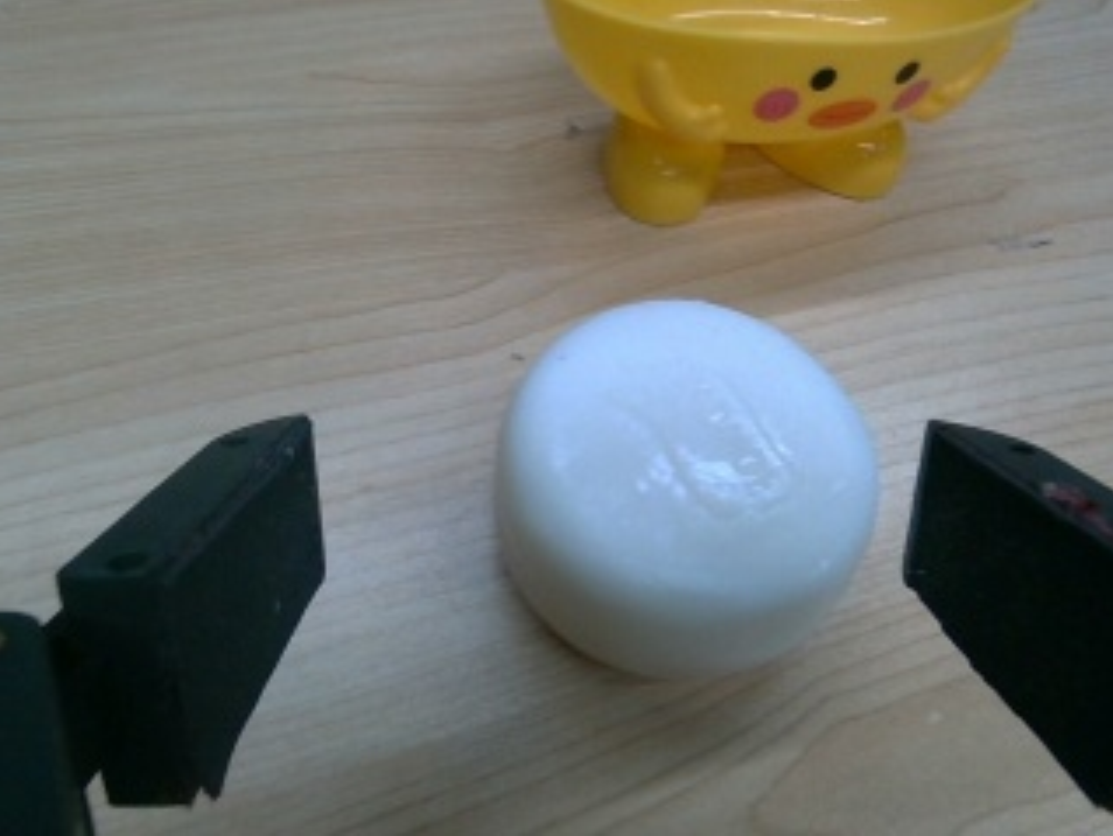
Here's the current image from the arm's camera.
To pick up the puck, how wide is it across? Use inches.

2.4

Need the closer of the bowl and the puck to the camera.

puck

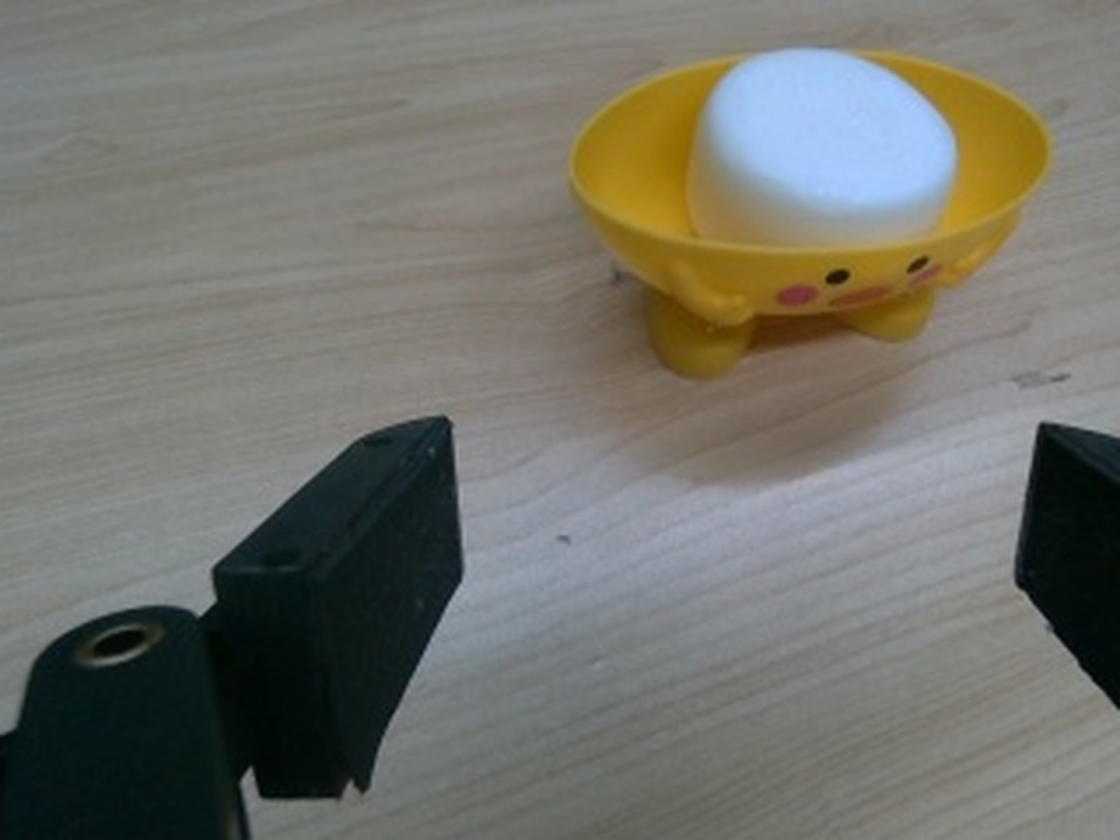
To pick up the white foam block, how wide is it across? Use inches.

2.5

